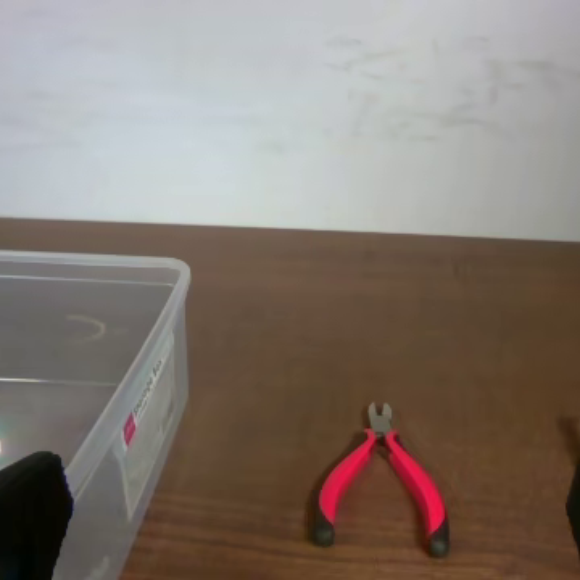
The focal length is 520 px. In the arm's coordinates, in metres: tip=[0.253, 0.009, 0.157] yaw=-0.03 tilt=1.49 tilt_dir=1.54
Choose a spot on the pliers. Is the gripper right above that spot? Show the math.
Pliers: at (381, 435)
Going straight down, the gripper lands: below the image
Offset right in the image ≈ 0.043 m
Offset up in the image ≈ 0.177 m
Image right, in the arm's axes = (cos(yaw), sin(yaw)) = (cos(-0.03), sin(-0.03)) = (1.000, -0.030)
Image up, in the arm's axes = (-sin(yaw), cos(yaw)) = (0.030, 1.000)
Move = offset right · image right + offset up · image up = 0.043 · (1.000, -0.030) + 0.177 · (0.030, 1.000) = (0.048, 0.176) m
Goal = tip + move = (0.253, 0.009) + (0.048, 0.176) = (0.301, 0.185) m
Distance to move = √(0.048² + 0.176²) = 0.182 m
Lined up (within 0.02 m)? 0.182 ≥ 0.02, so no
